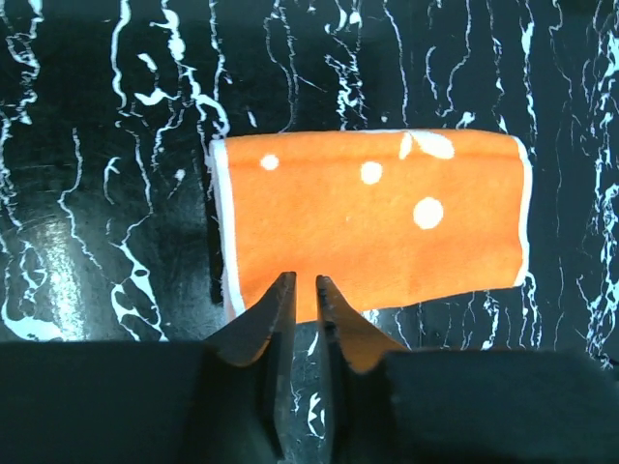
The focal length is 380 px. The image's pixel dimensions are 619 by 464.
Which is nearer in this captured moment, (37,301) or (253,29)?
(37,301)

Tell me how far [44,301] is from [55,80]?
0.124m

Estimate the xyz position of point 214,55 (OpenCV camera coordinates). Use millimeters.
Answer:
(-61, -113, 236)

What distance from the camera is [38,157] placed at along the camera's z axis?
0.207 m

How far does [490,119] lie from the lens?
1.072 feet

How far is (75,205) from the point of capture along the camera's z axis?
216 mm

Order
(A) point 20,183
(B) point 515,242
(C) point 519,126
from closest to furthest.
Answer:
(A) point 20,183, (B) point 515,242, (C) point 519,126

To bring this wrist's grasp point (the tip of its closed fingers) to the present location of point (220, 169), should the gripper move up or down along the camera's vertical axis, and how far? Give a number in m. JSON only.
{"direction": "up", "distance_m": 0.057}

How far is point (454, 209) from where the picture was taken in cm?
29.7

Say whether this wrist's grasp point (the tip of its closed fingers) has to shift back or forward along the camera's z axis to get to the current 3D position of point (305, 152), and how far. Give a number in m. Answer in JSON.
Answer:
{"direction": "forward", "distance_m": 0.092}

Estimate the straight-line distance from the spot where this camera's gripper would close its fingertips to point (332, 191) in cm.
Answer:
11.7

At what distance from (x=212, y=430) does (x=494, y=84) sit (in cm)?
36.0

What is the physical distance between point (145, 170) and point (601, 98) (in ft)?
1.429

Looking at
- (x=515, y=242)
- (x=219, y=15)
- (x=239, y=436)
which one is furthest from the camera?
(x=515, y=242)

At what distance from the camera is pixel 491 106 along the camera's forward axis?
32.6cm

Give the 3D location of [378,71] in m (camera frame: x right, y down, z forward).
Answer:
(0.051, -0.123, 0.280)

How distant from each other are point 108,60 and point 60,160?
0.210 ft

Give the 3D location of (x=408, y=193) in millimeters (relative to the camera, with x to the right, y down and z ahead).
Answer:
(73, -31, 281)

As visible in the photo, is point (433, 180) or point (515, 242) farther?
point (515, 242)

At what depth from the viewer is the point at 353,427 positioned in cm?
6.4

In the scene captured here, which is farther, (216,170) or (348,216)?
(348,216)

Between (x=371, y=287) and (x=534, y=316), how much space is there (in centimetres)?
21.2

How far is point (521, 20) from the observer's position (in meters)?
0.329

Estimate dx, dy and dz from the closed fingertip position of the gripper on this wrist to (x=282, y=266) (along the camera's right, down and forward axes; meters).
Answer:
(-0.016, 0.001, 0.098)

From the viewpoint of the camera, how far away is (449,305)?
1.088ft

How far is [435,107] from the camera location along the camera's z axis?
30.3cm

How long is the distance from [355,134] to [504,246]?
0.526 feet
